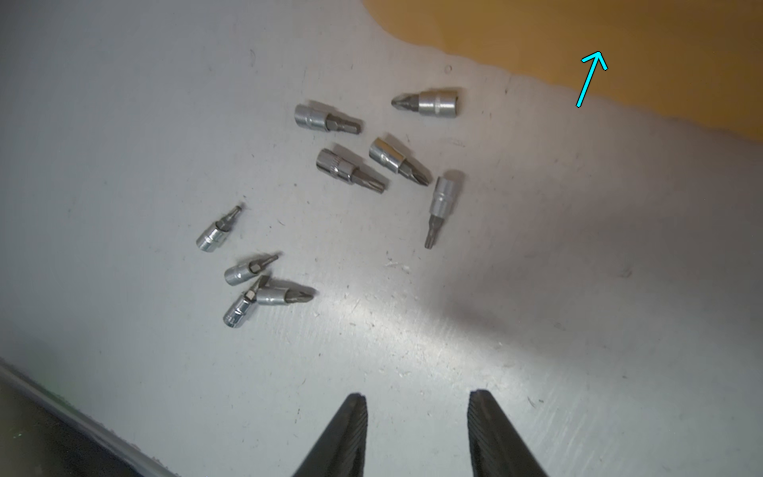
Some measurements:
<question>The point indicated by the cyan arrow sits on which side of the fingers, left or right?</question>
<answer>Right</answer>
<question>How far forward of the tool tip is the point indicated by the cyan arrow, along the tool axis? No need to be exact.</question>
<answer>75 mm</answer>
